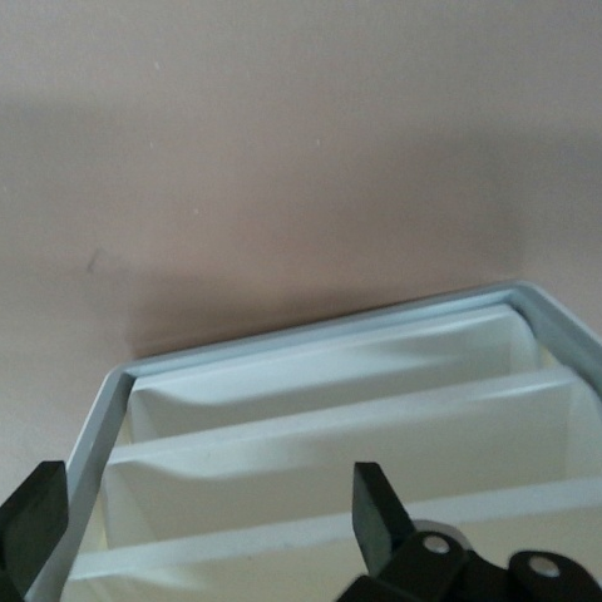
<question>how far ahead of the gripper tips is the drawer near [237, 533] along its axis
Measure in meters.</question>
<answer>approximately 0.037 m</answer>
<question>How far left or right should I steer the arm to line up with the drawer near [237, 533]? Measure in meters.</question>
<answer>0.009 m right</answer>
